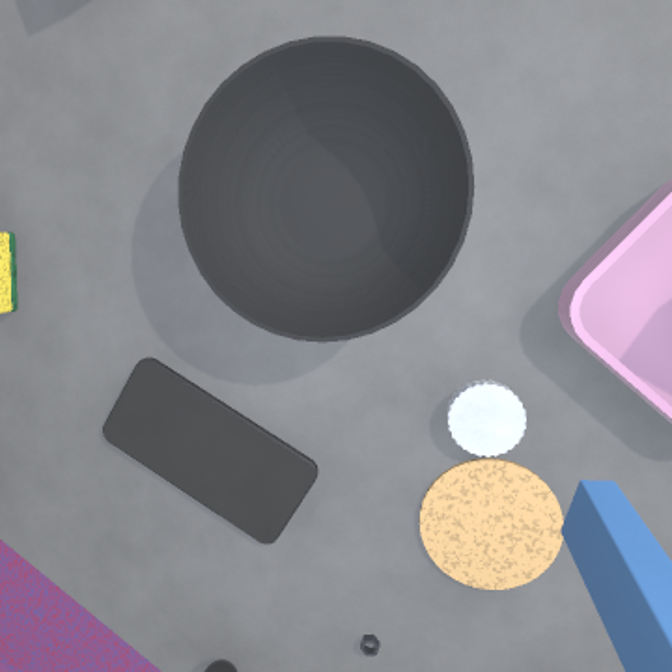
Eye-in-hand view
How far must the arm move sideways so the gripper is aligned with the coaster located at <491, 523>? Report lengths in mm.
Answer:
137 right
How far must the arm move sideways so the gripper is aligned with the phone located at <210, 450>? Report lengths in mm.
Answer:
65 left
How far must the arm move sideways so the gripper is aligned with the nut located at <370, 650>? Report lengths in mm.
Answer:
57 right
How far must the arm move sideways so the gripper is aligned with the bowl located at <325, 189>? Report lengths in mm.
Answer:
17 right
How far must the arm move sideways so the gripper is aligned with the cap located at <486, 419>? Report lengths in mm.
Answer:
126 right
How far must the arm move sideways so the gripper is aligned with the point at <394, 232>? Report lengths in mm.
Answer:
64 right
